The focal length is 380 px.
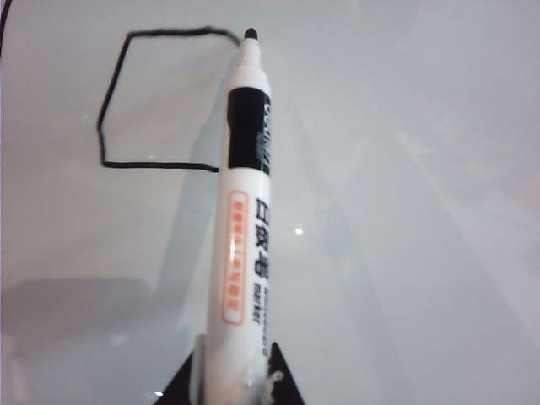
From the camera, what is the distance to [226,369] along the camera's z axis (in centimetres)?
8.7

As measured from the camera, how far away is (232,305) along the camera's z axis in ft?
0.30
